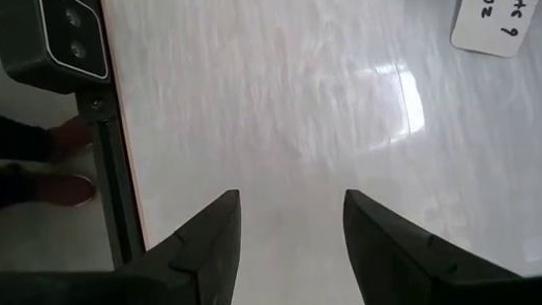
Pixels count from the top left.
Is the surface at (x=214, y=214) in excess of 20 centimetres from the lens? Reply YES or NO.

NO.

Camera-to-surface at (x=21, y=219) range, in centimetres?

~123.5 centimetres.

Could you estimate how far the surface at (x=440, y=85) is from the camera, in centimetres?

~19.2 centimetres.

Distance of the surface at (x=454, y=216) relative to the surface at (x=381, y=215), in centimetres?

~12.3 centimetres.

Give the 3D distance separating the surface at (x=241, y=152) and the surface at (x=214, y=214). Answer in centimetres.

~11.9 centimetres.

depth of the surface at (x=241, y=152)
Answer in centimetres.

~20.2 centimetres.

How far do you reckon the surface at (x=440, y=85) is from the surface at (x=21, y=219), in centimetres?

~150.9 centimetres.

